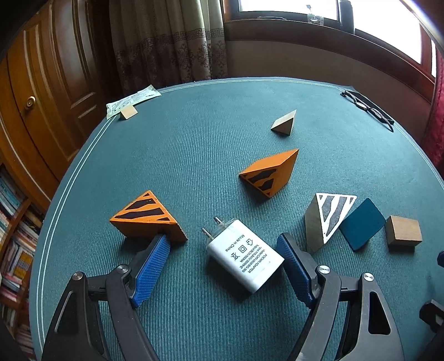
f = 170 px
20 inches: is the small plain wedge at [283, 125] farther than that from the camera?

No.

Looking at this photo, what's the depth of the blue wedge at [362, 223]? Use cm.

10.5

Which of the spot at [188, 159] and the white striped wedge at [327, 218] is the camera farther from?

spot at [188, 159]

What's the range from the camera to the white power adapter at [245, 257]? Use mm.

96

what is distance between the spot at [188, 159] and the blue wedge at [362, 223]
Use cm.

18.8

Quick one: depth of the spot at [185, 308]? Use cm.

9.4

